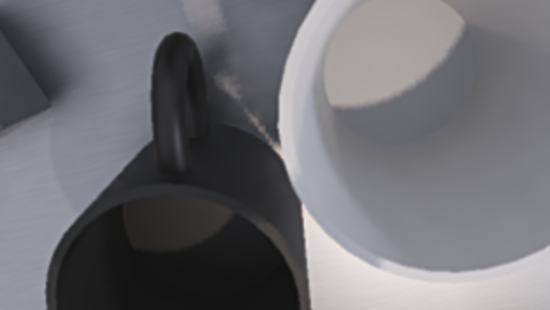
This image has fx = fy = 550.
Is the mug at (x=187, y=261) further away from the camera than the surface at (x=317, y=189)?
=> yep
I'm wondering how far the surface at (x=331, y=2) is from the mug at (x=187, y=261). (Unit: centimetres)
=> 14 cm
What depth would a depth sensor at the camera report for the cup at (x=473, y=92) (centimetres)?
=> 21 cm
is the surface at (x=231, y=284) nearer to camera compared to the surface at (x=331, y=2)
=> nope
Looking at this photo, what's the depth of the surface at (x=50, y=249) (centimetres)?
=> 23 cm
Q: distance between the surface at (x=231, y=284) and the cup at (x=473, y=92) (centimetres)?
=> 12 cm
